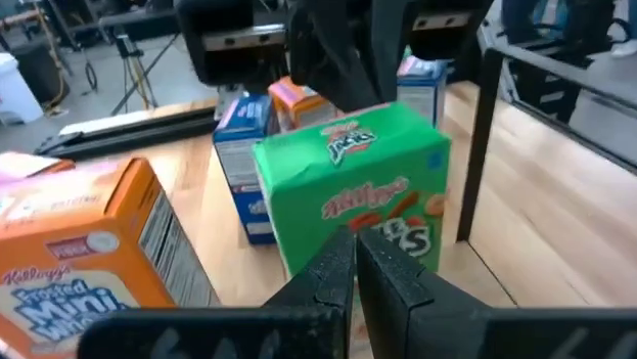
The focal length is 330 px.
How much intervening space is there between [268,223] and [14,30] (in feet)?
17.47

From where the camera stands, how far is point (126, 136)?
1.798ft

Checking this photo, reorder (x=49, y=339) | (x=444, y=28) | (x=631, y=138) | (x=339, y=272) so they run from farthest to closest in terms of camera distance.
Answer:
(x=631, y=138) > (x=444, y=28) > (x=49, y=339) > (x=339, y=272)

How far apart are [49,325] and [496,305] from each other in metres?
0.22

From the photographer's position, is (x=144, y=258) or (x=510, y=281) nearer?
(x=144, y=258)

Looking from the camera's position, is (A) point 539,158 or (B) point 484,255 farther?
(A) point 539,158

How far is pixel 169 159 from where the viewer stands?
1.619 ft

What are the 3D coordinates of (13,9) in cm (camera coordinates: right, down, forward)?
(-362.2, -201.7, 398.8)

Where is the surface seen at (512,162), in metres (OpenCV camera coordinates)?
(0.223, -0.020, 0.375)

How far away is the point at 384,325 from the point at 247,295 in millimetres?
227

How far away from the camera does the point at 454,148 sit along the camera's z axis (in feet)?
1.36

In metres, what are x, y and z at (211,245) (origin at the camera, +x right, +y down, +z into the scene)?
(-0.107, 0.066, 0.330)

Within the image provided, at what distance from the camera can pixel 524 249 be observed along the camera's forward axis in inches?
10.82

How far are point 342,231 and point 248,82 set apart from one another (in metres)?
0.15

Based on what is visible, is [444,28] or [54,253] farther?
[444,28]

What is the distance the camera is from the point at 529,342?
0.04 metres

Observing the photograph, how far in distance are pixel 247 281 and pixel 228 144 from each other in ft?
0.39

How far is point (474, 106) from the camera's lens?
496 millimetres

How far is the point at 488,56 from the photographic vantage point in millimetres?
165

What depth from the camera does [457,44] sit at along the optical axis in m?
0.23

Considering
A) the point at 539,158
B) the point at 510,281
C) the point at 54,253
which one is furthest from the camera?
the point at 539,158

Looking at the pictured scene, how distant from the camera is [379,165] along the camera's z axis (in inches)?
4.68

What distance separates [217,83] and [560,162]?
0.37 meters
